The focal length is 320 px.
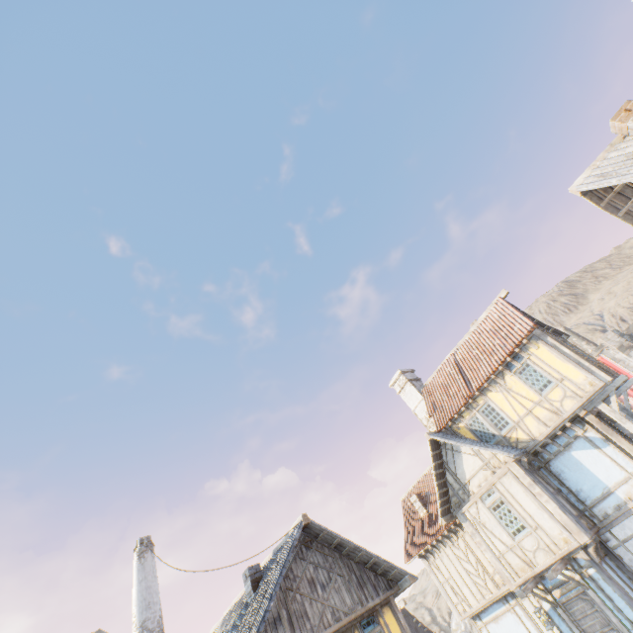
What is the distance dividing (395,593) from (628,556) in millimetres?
8117

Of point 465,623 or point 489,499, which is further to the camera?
point 465,623

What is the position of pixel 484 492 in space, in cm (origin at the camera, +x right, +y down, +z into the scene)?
(725, 760, 1370)

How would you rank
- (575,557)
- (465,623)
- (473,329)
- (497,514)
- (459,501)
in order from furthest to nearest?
(465,623)
(473,329)
(459,501)
(497,514)
(575,557)

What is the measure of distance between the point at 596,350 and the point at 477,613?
122 feet

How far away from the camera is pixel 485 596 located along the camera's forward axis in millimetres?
14461

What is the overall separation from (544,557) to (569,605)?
1489 mm

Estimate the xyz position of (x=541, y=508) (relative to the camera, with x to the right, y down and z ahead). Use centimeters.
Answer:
(853, 729, 1200)

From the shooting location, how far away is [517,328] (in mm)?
14031

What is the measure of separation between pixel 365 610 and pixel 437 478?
21.8ft

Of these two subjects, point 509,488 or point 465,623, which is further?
point 465,623

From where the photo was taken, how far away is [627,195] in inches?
329

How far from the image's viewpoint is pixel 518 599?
45.5ft

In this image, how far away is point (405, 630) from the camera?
10.5 m

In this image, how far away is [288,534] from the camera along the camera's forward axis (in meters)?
11.5

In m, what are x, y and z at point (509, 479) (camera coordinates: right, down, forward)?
(7.93, 6.67, 12.98)

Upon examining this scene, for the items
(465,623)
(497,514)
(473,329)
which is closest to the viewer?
(497,514)

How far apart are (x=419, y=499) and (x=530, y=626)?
6.32 m

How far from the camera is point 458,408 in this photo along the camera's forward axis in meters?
15.1

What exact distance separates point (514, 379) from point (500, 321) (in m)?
3.14

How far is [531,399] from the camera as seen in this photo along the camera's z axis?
1324cm

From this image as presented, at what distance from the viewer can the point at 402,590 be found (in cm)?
1128

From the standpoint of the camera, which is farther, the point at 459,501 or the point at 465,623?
the point at 465,623
